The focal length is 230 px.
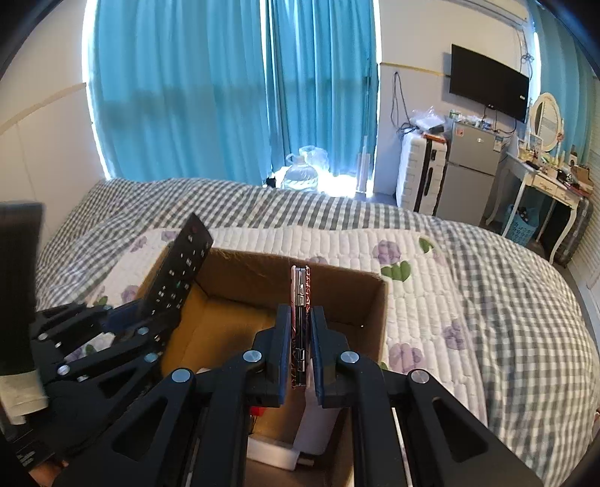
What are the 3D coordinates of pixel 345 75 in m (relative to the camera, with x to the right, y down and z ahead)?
(0.376, -1.451, 1.468)

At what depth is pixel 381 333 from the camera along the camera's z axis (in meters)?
0.148

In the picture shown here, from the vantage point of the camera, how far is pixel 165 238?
1.232ft

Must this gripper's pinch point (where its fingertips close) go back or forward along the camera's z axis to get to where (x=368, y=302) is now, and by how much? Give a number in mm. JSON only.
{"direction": "forward", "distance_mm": 76}

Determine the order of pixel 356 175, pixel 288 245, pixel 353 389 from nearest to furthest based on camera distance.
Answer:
pixel 353 389 → pixel 288 245 → pixel 356 175

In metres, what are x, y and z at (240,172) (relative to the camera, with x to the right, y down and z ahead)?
(-0.448, -0.597, 1.646)

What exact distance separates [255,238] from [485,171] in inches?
64.24

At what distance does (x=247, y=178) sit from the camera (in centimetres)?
174.8

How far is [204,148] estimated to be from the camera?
4.002 ft

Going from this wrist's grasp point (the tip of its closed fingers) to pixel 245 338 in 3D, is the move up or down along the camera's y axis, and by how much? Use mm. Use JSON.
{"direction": "down", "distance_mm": 67}

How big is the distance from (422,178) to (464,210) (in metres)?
0.432

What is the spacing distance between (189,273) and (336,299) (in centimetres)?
13.6

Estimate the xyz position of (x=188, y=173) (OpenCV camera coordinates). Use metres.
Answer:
(-0.650, -0.455, 1.184)

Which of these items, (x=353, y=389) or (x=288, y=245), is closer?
(x=353, y=389)

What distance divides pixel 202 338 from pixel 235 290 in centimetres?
8.0

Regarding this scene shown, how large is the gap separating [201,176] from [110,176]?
0.638 meters

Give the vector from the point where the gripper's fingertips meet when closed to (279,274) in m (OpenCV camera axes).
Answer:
(-0.020, -0.016, 0.080)

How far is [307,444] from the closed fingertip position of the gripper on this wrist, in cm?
14.5

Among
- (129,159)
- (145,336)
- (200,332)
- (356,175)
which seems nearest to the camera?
(145,336)

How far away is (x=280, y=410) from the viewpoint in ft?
0.648

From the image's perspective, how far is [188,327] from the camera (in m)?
0.254

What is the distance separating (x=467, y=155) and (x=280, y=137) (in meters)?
1.577

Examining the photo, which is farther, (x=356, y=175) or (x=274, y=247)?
(x=356, y=175)

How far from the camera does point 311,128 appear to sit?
1.876 m

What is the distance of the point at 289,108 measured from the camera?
179.4 cm

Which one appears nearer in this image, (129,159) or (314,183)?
(129,159)

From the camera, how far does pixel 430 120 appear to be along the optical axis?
1166mm
